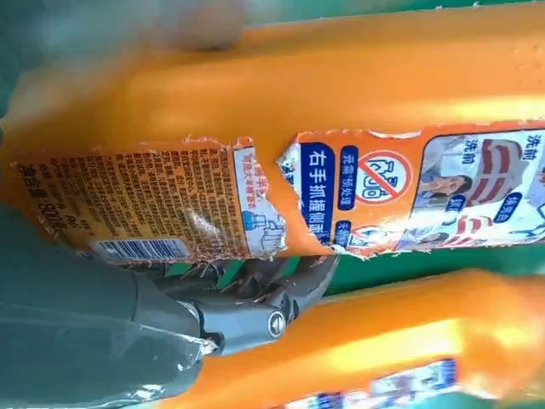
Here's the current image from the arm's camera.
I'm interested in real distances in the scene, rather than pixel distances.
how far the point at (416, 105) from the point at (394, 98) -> approx. 6 millimeters
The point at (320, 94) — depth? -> approx. 96 millimeters
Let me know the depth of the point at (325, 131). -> approx. 97 millimeters
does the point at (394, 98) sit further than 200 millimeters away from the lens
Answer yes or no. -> no
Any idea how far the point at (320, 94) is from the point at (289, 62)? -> approx. 12 millimeters
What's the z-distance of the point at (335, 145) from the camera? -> approx. 98 millimeters
